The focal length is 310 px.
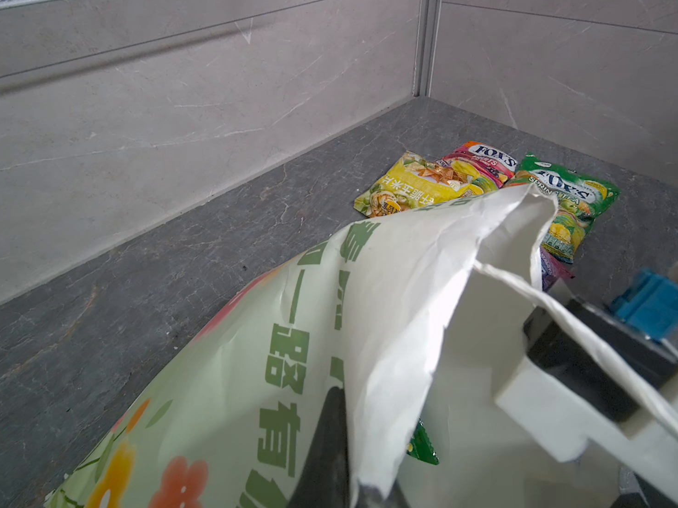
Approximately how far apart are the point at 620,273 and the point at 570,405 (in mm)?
408

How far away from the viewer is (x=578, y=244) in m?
0.390

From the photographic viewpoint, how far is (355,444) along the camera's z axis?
73mm

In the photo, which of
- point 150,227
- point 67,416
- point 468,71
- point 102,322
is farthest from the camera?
point 468,71

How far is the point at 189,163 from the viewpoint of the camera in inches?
20.35

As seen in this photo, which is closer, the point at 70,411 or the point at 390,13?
the point at 70,411

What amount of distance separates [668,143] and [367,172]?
520 mm

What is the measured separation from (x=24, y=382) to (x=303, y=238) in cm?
34.1

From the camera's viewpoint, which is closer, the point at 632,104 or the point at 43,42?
the point at 43,42

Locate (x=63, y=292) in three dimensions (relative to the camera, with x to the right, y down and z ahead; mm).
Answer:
(-368, 46, 433)

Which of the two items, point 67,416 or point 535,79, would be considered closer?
point 67,416

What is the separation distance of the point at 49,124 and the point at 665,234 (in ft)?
2.719

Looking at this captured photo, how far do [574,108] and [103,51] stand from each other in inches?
30.99

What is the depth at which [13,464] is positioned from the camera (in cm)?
30.9

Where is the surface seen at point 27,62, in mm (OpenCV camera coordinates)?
(-351, -203, 347)

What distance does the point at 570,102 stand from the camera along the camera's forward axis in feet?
1.893

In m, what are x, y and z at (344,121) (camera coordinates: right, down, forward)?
(0.014, -0.281, 0.677)

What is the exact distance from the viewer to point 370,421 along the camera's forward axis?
7.3cm

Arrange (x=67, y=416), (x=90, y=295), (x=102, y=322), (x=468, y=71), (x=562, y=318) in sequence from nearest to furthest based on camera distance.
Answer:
(x=562, y=318), (x=67, y=416), (x=102, y=322), (x=90, y=295), (x=468, y=71)

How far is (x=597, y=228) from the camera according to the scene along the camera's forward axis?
436mm

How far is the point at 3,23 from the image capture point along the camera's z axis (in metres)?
0.322

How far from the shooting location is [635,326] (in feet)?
0.337

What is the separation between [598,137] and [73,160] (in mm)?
882
